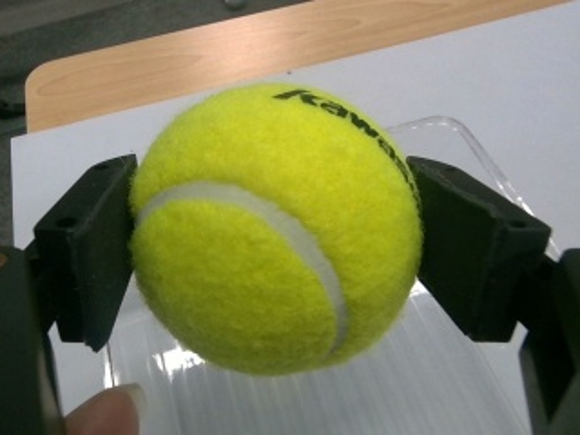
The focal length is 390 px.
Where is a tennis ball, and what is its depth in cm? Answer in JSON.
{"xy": [274, 243], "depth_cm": 7.7}
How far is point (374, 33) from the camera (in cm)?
34.0
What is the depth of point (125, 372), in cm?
18.8
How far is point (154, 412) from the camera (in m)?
0.179
